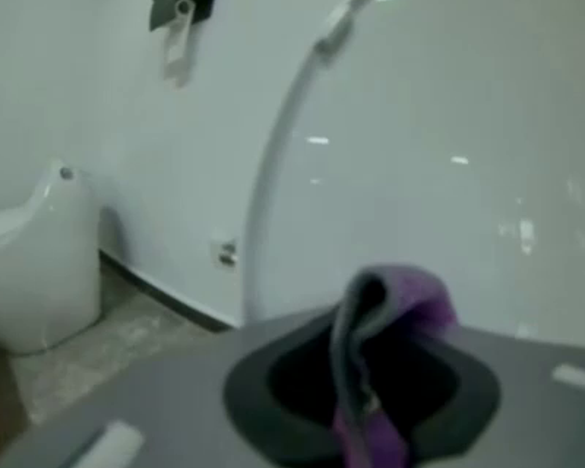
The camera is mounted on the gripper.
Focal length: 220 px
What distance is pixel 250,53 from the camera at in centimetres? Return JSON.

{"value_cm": 40.5}

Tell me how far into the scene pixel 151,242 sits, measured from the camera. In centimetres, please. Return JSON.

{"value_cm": 80.6}

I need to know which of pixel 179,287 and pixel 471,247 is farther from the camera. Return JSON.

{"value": "pixel 179,287"}

